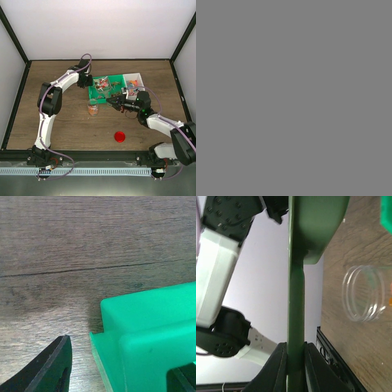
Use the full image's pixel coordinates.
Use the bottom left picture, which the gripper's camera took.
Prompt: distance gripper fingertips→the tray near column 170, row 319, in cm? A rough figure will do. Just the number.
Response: 3

